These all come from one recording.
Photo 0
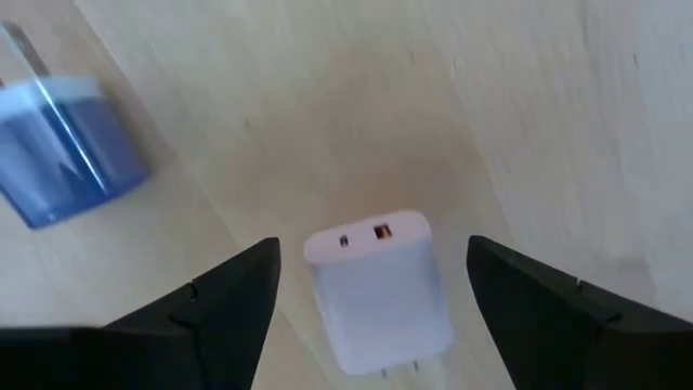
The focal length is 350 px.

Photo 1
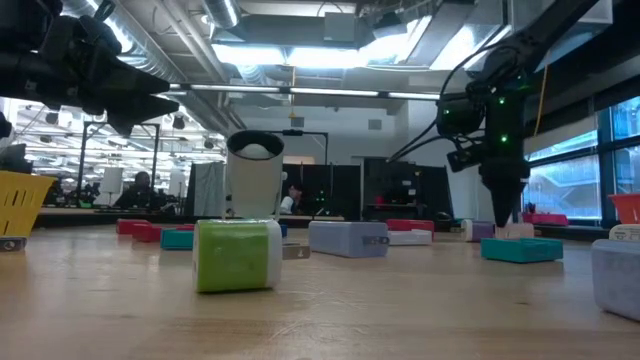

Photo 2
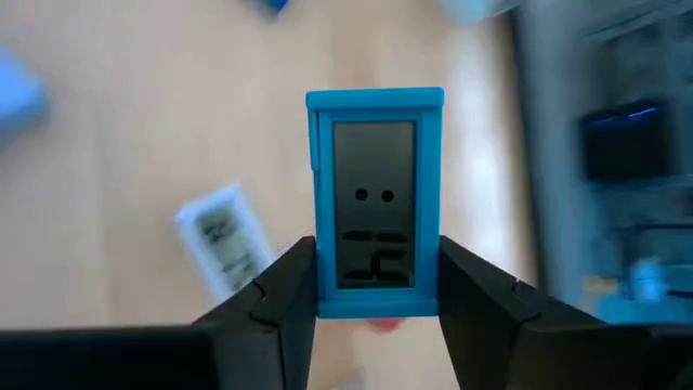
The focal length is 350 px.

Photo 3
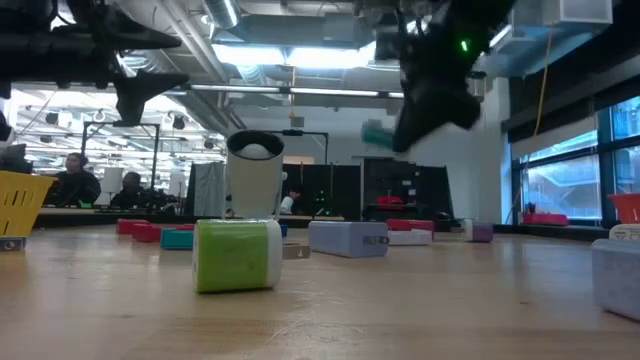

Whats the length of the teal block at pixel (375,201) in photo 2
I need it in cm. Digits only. 5.9
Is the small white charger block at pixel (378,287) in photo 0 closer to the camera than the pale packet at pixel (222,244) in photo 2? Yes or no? Yes.
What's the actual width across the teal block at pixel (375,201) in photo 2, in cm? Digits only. 3.2
